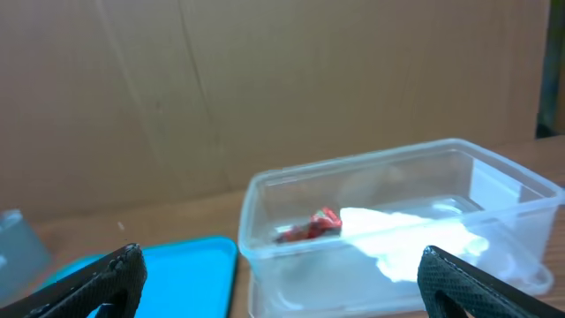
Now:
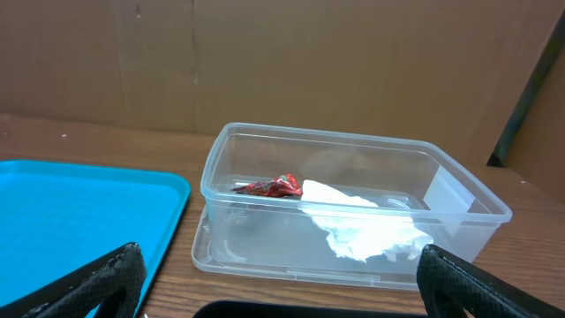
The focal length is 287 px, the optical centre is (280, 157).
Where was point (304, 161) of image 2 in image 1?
[336, 191]
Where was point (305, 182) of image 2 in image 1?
[342, 211]
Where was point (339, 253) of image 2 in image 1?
[394, 278]
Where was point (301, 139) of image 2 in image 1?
[326, 171]
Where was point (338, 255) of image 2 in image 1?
[393, 280]
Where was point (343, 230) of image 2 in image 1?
[392, 252]
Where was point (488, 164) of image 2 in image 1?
[537, 137]
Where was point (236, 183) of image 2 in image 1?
[277, 229]
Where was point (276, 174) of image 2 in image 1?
[313, 210]
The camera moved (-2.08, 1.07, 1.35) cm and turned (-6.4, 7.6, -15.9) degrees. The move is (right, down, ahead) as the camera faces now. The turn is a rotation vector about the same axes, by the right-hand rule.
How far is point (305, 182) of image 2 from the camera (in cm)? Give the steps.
Same point in image 1: (342, 211)
Lens distortion: small
Without the rotation = (342, 211) rotated by (6.4, -7.6, 15.9) degrees = (291, 187)
Disparity in x = 291 − 305 = -14 px
Pixels from centre = 291 − 280 = 11 px
Depth = (focal length × move right − pixels from centre × move ahead) ÷ disparity = (287 × (-2.08) − 11 × 1.35) ÷ (-14) = (-596.96 − 14.85) ÷ (-14) = -611.81 ÷ (-14) = 43.7 cm
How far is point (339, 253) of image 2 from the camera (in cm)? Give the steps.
Same point in image 1: (394, 278)
Lens distortion: small
Without the rotation = (394, 278) rotated by (6.4, -7.6, 15.9) degrees = (319, 258)
Disparity in x = 319 − 339 = -20 px
Pixels from centre = 319 − 280 = 39 px
Depth = (focal length × move right − pixels from centre × move ahead) ÷ disparity = (287 × (-2.08) − 39 × 1.35) ÷ (-20) = (-596.96 − 52.65) ÷ (-20) = -649.61 ÷ (-20) = 32.5 cm
